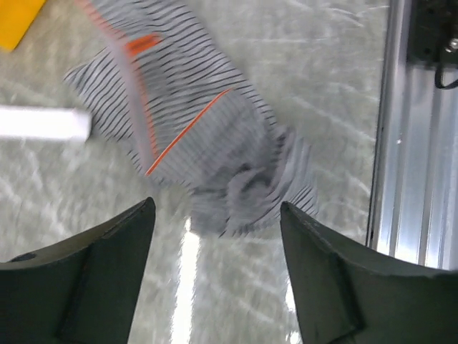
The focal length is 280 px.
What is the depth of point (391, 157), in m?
0.279
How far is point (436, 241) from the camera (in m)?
0.274
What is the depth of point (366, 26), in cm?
28.6
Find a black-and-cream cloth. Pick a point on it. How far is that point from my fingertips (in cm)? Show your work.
Where the fingertips would meet: pixel (216, 207), depth: about 14.9 cm
Black-and-cream cloth: pixel (161, 92), depth: about 28.1 cm
Forward = object depth - fingertip depth = 28.1 - 14.9 = 13.2 cm
Right of the fingertips: about -6.1 cm
Down from the fingertips: about -9.9 cm
Straight-line distance = sqrt(forward^2 + right^2 + down^2) = sqrt(13.2^2 + (-6.1)^2 + (-9.9)^2) = 17.6 cm
